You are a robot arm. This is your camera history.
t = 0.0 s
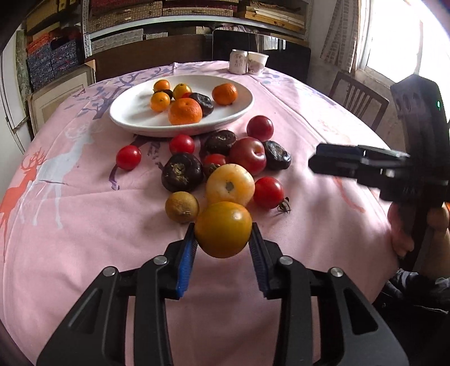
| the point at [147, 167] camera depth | 7.5 inches |
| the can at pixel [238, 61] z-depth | 18.8 inches |
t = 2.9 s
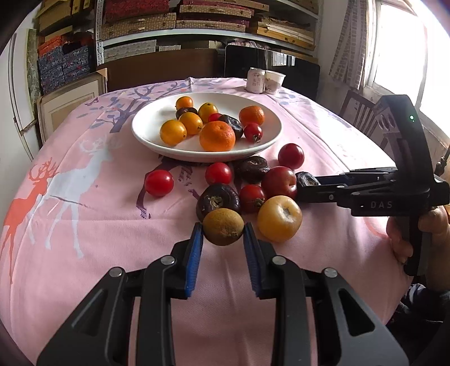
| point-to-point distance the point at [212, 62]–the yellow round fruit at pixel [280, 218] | 51.7 inches |
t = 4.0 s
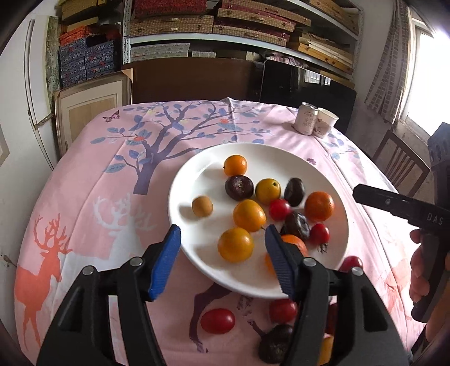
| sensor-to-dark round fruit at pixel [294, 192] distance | 8.9 inches |
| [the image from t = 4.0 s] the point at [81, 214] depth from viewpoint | 7.5 inches |
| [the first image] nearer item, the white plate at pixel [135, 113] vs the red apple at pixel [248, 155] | the red apple |
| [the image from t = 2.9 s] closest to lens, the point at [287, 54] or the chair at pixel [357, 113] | the chair at pixel [357, 113] |
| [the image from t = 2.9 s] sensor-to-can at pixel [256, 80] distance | 19.9 inches |
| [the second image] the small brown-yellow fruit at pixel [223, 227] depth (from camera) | 4.4 inches |
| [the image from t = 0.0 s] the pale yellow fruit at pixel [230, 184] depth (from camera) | 5.4 inches |
